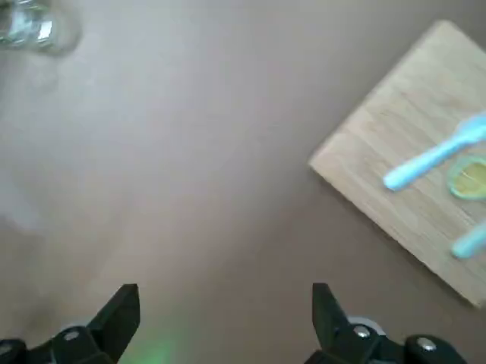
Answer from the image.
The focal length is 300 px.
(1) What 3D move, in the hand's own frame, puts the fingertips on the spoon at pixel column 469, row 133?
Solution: right: 29.1 cm, up: 9.3 cm, forward: 22.4 cm
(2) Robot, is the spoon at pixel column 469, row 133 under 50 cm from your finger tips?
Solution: yes
